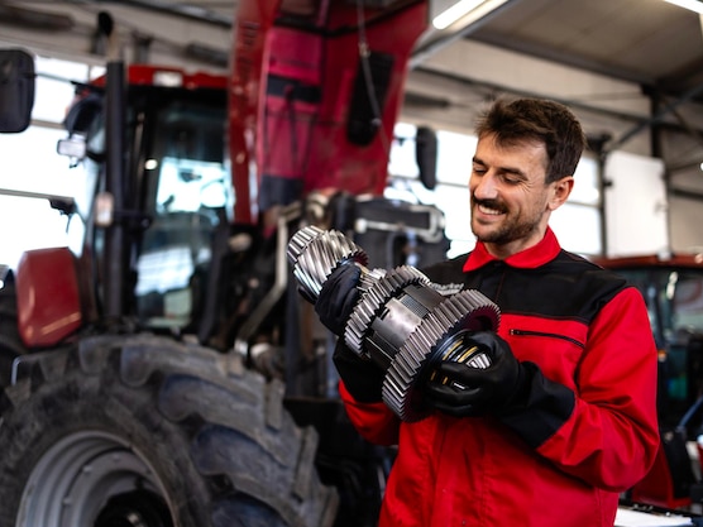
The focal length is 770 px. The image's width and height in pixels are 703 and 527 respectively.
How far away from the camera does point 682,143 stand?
4.18 meters

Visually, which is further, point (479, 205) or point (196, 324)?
point (196, 324)

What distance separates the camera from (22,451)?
7.96ft

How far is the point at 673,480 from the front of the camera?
11.5 feet

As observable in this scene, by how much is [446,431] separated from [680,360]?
634 centimetres

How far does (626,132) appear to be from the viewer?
479cm

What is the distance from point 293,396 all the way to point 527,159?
69.5 inches

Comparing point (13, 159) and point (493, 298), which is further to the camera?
point (13, 159)

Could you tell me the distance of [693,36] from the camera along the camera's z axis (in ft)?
6.63

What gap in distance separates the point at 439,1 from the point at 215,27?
6437 mm

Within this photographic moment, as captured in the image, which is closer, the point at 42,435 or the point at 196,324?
the point at 42,435

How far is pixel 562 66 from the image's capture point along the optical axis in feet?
11.1

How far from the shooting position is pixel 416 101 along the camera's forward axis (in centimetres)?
1041

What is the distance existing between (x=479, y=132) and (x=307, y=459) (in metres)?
1.05

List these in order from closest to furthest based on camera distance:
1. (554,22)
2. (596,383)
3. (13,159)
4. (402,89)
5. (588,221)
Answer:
(596,383), (554,22), (402,89), (13,159), (588,221)

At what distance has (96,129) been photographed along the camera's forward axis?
155 inches

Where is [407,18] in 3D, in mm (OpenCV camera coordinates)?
(248, -1080, 3371)

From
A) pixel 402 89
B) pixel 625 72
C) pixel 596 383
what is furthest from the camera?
pixel 402 89

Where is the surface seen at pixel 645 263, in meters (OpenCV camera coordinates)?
(2.76, 0.00, 7.18)

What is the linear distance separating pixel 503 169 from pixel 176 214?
2453 millimetres

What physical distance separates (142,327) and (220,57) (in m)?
6.34

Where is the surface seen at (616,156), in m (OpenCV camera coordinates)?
(3.03, -1.23, 8.74)

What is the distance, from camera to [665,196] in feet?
28.5
